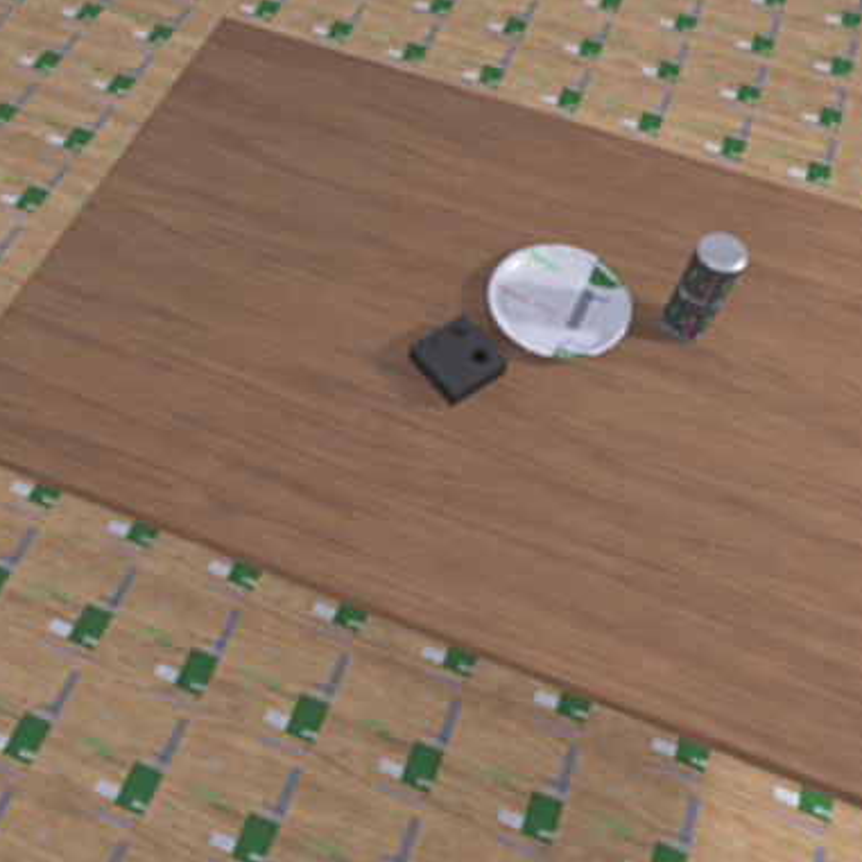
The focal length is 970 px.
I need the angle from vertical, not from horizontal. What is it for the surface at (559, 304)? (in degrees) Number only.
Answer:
90
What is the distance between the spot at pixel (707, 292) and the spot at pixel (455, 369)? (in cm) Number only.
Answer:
28
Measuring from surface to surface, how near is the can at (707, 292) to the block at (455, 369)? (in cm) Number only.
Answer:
20
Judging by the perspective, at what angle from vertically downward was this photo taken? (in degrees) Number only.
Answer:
31
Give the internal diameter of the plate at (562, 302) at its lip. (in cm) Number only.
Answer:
16
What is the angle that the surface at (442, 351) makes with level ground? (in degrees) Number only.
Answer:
2
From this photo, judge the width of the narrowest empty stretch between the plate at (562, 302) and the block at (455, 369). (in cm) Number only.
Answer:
3
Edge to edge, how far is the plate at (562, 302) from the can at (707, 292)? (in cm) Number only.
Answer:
4
